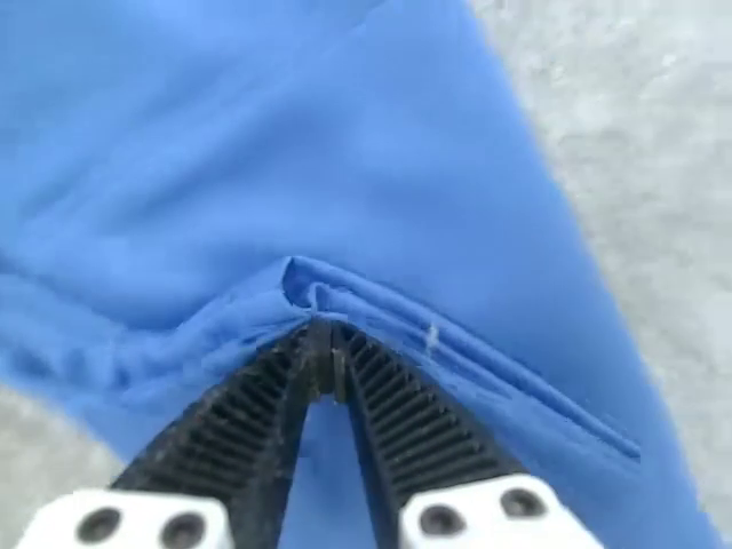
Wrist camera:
the spot at pixel (455, 153) z distance from camera: 12.3 centimeters
nearer item, the spot at pixel (278, 97) vs the spot at pixel (530, 512): The spot at pixel (530, 512)
the spot at pixel (271, 121) camera depth: 11.6 centimeters
the spot at pixel (556, 396) distance to camera: 13.9 centimeters
camera range to the spot at pixel (544, 53): 11.7 centimeters
the spot at pixel (236, 281) camera range: 12.6 centimeters
